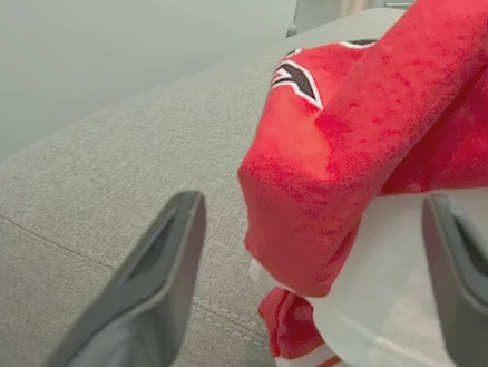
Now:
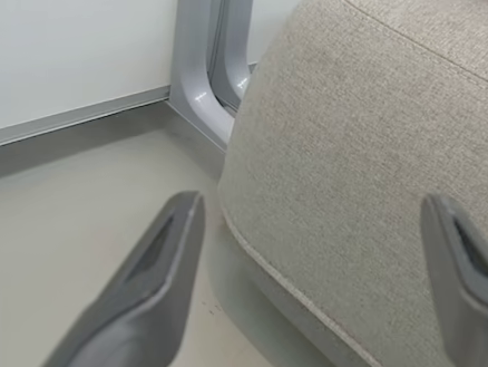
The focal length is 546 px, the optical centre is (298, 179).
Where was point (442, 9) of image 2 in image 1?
[73, 199]
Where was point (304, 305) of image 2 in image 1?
out of view
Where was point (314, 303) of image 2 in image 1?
out of view
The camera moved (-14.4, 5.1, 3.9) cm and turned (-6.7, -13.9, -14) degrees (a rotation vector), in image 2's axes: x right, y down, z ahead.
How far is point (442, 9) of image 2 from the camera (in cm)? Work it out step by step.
In image 1: (73, 199)
Lens distortion: small
Without the rotation = (73, 199) rotated by (6.7, 13.9, 14) degrees = (224, 100)
Disparity in x = 224 - 442 = -218 px
Pixels from centre = 224 - 298 = -74 px
Depth = (focal length · move right - pixels from centre · move ahead) / disparity = (546 · (-14.4) - (-74) · 3.9) / (-218) = (-7862.4 - (-288.6)) / (-218) = -7573.8 / (-218) = 34.7 cm
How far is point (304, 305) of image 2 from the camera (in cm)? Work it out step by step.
In image 1: out of view, so can't triangulate
Estimated depth ≈ 42.4 cm
